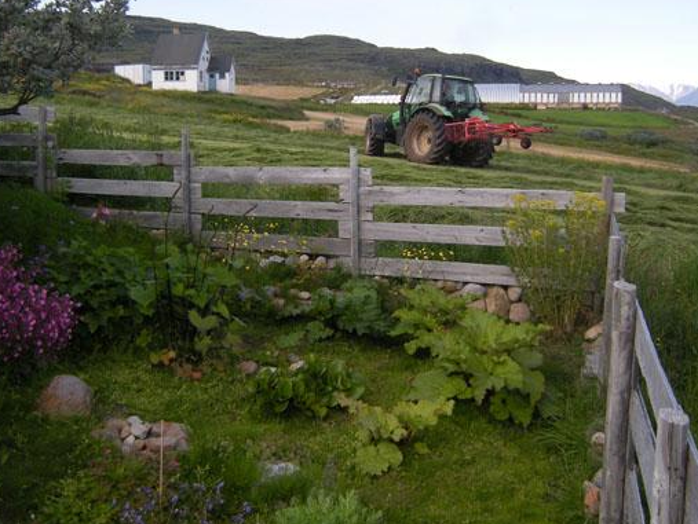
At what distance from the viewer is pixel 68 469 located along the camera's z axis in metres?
3.87

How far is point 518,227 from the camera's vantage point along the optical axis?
22.0ft

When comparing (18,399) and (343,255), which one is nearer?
(18,399)

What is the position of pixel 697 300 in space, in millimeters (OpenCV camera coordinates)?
(2787, 302, 5979)

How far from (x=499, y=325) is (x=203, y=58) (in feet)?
214

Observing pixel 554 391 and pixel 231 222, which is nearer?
pixel 554 391

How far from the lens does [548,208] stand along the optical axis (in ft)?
22.2

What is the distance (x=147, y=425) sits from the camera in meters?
4.58

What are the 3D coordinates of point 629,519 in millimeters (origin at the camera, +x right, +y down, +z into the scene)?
(1124, 1029, 3030)

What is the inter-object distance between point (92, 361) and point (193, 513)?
7.47 feet

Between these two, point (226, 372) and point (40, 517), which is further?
point (226, 372)

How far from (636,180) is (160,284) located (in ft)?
42.4

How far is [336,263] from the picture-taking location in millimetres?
8030

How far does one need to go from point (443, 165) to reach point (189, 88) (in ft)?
180

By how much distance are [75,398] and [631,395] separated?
130 inches

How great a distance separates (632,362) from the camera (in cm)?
305

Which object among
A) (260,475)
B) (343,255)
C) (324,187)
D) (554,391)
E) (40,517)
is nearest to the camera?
(40,517)

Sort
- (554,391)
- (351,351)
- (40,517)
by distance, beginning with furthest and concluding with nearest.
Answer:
(351,351) → (554,391) → (40,517)

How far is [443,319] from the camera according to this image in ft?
20.6

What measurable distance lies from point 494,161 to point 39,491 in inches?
610

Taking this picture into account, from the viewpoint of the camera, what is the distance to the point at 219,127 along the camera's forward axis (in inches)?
945

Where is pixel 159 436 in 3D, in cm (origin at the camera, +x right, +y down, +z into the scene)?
(-114, 104, 437)

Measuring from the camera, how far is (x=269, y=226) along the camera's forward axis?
30.4 feet
